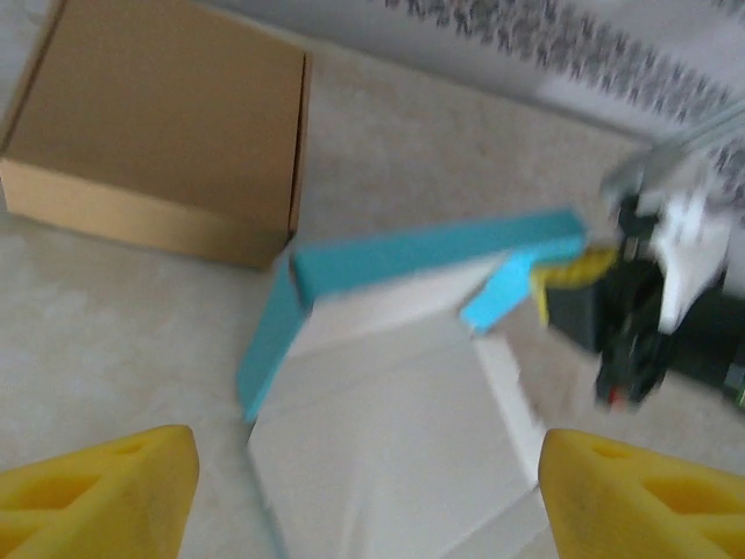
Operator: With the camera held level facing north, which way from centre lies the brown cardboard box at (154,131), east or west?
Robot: West
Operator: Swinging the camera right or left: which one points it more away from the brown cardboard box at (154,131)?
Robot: Right
